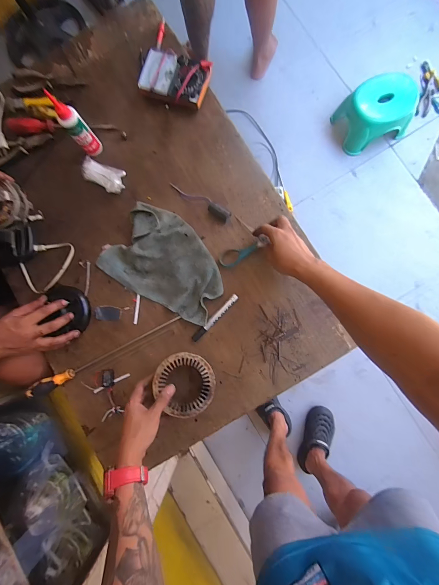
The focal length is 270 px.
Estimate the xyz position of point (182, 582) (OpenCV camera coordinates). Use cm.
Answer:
(-11.9, 92.8, 86.4)

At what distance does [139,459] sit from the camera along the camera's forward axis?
44.5 centimetres

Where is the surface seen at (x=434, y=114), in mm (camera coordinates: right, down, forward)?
(1046, -864, 1313)

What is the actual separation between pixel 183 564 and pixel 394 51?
243.4cm

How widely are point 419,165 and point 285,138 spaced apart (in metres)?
0.66

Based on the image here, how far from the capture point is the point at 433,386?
257mm

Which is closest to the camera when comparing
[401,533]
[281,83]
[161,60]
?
[401,533]

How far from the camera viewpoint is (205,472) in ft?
3.48

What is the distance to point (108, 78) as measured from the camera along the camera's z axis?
0.68m

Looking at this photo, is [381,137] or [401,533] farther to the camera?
[381,137]

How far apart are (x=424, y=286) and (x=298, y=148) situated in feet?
2.81

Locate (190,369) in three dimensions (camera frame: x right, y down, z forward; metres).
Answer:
(-0.064, 0.174, 0.605)

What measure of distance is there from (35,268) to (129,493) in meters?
0.53

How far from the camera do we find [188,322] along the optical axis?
0.60 m

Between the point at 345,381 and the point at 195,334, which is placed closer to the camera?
the point at 195,334

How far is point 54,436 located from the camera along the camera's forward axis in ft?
2.48

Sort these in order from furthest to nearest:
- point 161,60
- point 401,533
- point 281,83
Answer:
1. point 281,83
2. point 161,60
3. point 401,533

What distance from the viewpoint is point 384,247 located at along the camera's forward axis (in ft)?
4.14

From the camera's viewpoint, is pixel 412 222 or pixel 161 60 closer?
pixel 161 60

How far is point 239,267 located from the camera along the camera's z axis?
601mm

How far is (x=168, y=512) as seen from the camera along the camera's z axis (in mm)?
993

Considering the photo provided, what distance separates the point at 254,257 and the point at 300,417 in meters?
0.91

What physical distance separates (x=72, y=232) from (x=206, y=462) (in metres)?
1.00
